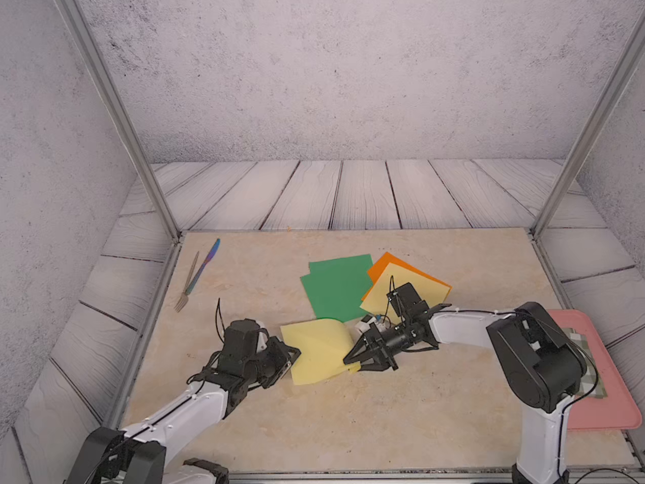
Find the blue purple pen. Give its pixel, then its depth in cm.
(215, 247), 121.2 cm
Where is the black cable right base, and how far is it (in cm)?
(579, 476), 75.4 cm
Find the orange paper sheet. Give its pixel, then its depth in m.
(375, 272), 1.142 m
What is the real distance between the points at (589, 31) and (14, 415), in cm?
134.4
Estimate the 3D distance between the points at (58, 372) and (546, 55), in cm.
123.8
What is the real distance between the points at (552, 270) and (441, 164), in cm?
48.7
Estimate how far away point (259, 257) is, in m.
1.171
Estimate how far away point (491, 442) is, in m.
0.828
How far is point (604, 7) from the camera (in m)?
0.802
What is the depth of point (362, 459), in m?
0.805
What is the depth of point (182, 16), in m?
0.812
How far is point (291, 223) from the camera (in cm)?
124.8
